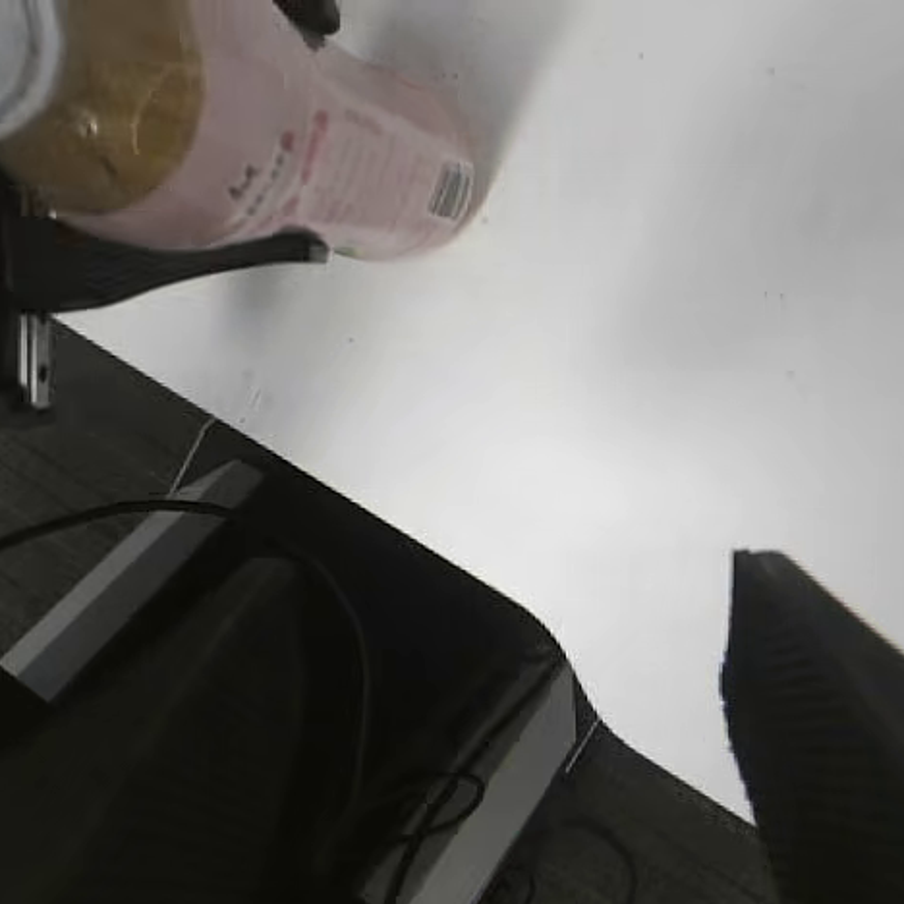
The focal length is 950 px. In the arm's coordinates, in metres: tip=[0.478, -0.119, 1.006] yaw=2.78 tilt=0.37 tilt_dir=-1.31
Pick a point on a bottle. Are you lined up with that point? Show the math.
Bottle: at (169, 124)
Where the gripper would land: (643, 421)
Offset right in the picture ≈ -0.080 m
Offset up in the picture ≈ 0.076 m
Picture right, in the arm's axes = (cos(yaw), sin(yaw)) = (cos(2.78), sin(2.78)) = (-0.935, 0.354)
Picture up, in the arm's axes = (-sin(yaw), cos(yaw)) = (-0.354, -0.935)
Move = offset right * picture right + offset up * picture up = -0.080 * (-0.935, 0.354) + 0.076 * (-0.354, -0.935) = (0.048, -0.099) m
Goal = tip + move = (0.478, -0.119) + (0.048, -0.099) = (0.526, -0.218) m
Distance to move = sqrt(0.048^2 + (-0.099)^2) = 0.110 m
Lined up (within 0.02 m)? 0.110 >= 0.02, so no
